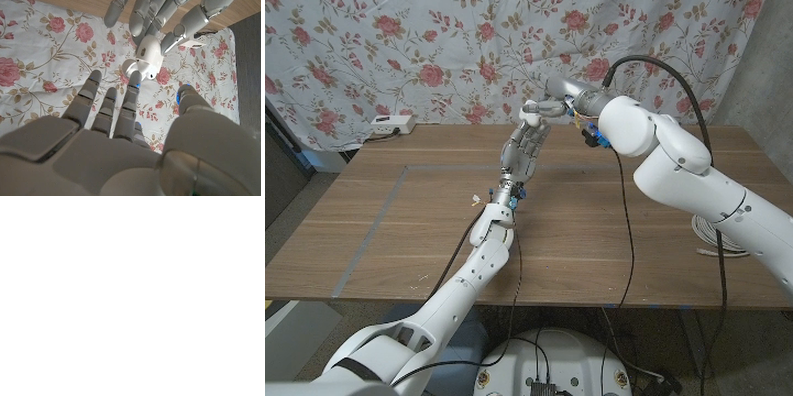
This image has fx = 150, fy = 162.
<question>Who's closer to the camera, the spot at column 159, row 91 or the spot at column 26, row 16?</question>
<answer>The spot at column 26, row 16</answer>
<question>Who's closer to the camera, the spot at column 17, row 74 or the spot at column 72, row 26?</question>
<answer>The spot at column 17, row 74</answer>
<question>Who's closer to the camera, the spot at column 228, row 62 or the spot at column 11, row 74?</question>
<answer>The spot at column 11, row 74</answer>
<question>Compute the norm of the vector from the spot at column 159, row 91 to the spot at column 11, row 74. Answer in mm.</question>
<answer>Approx. 547 millimeters</answer>
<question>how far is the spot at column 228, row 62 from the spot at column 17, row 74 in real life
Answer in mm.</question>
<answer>Approx. 1070 millimeters</answer>
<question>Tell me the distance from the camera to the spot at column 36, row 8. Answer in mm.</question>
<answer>Approx. 490 millimeters</answer>
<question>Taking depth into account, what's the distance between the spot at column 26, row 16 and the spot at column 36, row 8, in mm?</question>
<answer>Approx. 38 millimeters</answer>
